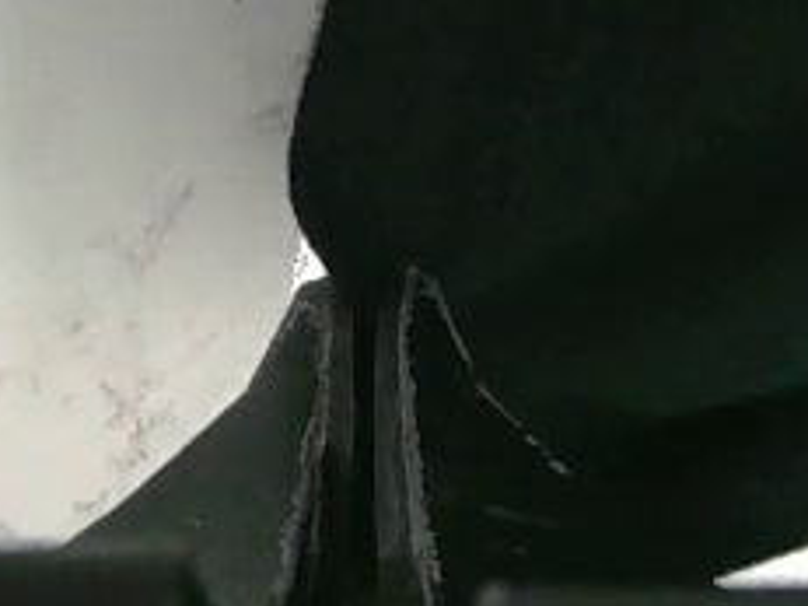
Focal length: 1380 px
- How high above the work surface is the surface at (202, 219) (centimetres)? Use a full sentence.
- The surface at (202, 219) is 0.0 centimeters above the work surface.
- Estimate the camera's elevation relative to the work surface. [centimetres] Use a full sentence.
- The camera is 15.9 centimeters above the work surface.
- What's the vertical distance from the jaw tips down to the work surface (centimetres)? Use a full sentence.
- The fingertips are 3.5 centimeters off the work surface.
